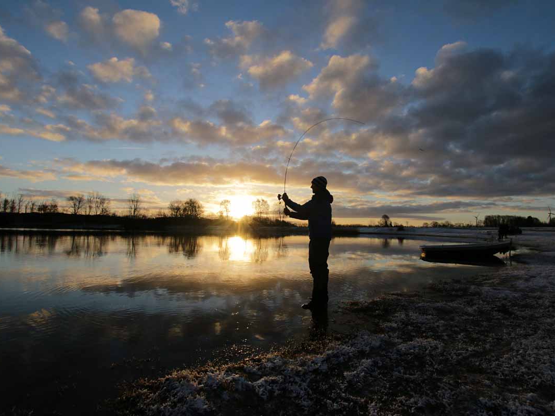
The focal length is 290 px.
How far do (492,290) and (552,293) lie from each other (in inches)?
58.7

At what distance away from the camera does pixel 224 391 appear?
11.2ft

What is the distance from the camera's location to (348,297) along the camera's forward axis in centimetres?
837

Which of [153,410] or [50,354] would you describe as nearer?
[153,410]

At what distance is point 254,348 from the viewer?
4752mm

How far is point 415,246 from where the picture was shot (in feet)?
113

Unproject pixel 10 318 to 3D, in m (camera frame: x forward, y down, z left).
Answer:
(6.14, 2.31, 5.55)

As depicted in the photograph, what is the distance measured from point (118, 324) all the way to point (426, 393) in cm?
549

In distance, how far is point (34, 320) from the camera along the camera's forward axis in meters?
6.04

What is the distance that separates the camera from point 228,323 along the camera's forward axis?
19.6ft

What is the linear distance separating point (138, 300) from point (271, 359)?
494cm

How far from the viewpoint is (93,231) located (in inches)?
2428

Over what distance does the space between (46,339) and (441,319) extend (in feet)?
24.9

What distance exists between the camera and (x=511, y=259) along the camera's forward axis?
61.9ft

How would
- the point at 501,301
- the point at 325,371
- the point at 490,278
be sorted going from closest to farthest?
the point at 325,371
the point at 501,301
the point at 490,278

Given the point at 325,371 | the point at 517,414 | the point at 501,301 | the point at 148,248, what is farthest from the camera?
the point at 148,248

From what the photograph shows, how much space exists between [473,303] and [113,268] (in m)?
13.6

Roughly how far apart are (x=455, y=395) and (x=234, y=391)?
2527 mm

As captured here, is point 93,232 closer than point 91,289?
No

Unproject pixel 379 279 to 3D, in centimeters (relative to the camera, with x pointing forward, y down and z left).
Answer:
(1132, 280, -398)

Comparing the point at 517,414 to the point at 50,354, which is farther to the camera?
the point at 50,354

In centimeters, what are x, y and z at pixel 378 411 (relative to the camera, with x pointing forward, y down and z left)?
(304, 213, -106)

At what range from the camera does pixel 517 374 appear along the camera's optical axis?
3.72 metres
